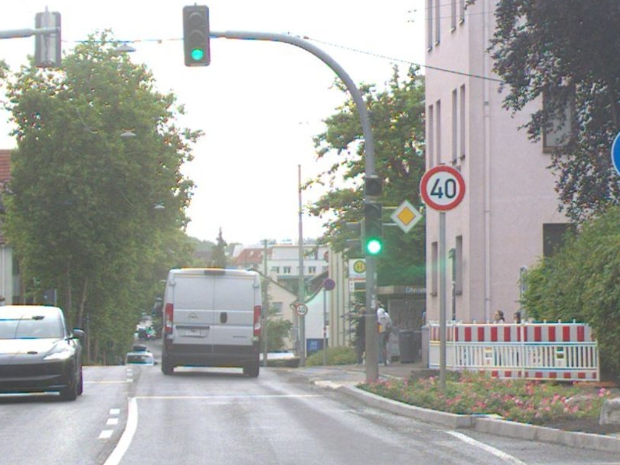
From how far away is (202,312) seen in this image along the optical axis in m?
54.9

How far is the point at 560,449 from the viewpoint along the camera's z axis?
25.3m

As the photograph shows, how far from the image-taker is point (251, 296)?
180ft

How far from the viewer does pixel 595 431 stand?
2584 cm

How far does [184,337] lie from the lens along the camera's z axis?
55207 millimetres

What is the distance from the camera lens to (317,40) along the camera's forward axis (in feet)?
149

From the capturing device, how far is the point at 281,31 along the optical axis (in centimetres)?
4541
